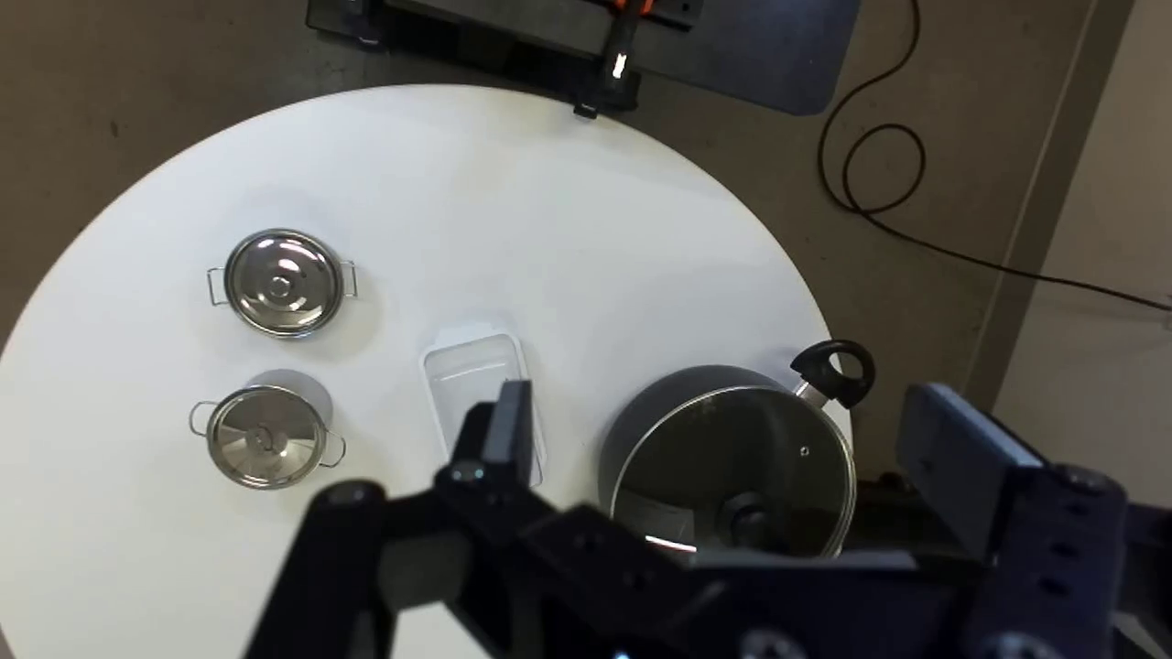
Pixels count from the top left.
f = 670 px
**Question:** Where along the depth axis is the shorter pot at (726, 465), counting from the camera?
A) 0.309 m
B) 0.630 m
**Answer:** B

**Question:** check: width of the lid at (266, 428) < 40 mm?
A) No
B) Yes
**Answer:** A

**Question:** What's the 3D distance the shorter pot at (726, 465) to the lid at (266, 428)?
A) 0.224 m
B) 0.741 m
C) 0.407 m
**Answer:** C

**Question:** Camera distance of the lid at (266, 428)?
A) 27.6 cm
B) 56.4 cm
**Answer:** B

